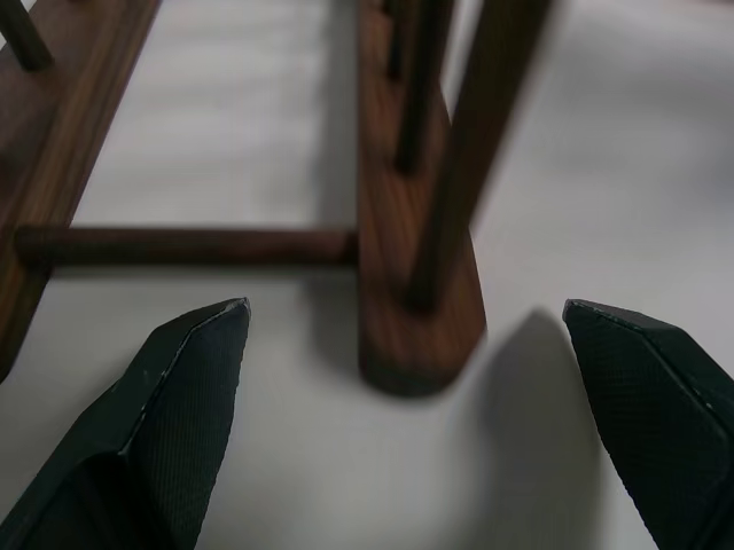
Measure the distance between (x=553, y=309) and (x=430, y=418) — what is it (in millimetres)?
42

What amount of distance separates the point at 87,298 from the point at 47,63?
8.8 centimetres

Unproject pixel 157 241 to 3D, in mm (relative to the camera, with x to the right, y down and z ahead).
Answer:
(-50, -9, 108)

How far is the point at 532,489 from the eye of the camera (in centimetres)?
8.9

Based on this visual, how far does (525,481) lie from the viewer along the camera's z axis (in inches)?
3.54

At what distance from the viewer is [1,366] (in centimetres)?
9.5

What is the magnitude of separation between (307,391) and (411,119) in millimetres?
62

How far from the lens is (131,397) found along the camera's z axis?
2.40 inches

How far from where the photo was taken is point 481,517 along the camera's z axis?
0.281ft

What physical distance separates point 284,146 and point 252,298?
5.7cm

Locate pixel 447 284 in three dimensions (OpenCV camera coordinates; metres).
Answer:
(0.015, 0.001, 0.087)

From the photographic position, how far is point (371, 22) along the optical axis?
0.504 ft

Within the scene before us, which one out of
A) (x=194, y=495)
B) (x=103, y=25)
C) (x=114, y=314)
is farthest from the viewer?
(x=103, y=25)

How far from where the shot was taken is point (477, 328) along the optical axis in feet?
0.307

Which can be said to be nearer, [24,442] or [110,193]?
[24,442]

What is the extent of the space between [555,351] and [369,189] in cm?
5.8

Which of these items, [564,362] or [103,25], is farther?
[103,25]

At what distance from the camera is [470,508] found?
8.6cm

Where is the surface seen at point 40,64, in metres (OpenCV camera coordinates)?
(-0.101, -0.066, 0.138)

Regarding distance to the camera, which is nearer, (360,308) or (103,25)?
(360,308)

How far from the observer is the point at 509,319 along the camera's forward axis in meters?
0.108

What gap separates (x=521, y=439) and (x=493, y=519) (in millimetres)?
17

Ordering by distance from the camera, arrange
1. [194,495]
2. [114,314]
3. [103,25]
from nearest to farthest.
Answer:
[194,495] < [114,314] < [103,25]
